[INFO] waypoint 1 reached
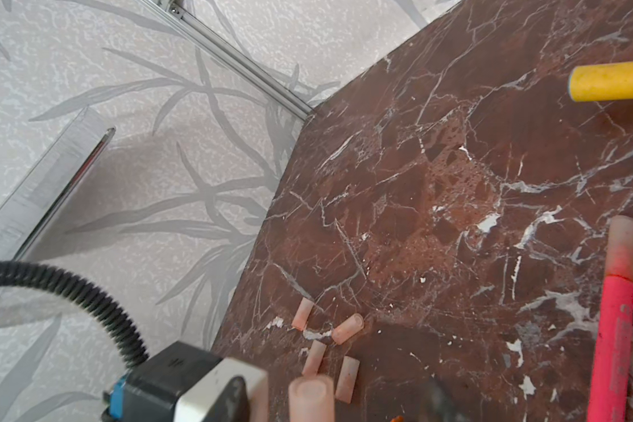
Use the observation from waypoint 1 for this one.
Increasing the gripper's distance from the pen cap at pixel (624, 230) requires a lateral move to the left.
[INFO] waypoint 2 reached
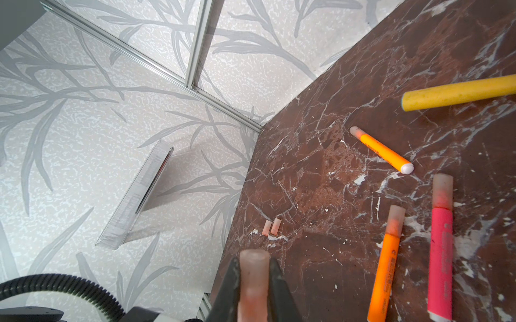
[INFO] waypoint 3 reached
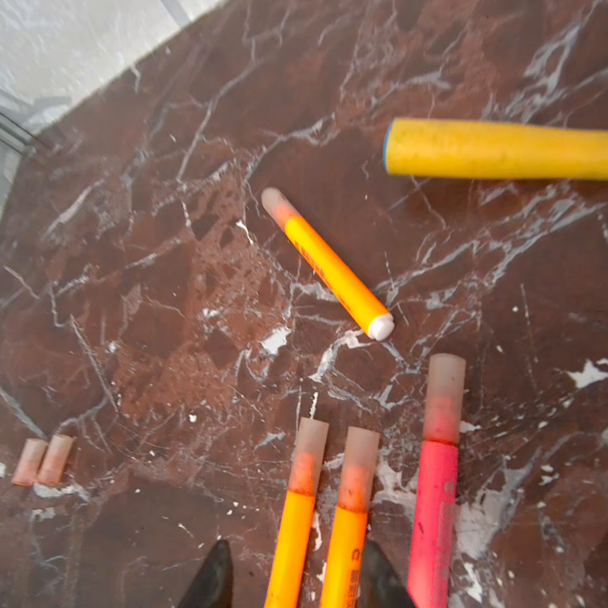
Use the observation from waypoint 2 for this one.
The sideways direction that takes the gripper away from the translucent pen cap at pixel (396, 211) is left.
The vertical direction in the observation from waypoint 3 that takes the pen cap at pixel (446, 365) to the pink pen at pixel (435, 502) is down.
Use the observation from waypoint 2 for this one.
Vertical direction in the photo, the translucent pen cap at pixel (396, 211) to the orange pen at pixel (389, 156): up.
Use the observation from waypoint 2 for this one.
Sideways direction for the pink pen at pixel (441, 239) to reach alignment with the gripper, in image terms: left.
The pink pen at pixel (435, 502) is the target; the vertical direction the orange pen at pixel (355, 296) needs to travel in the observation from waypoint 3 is down.
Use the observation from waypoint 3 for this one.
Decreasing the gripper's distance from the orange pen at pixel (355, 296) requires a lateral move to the right.
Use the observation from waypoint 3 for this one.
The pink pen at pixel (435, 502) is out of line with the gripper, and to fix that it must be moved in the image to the left.
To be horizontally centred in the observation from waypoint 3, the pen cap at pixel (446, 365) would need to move left.
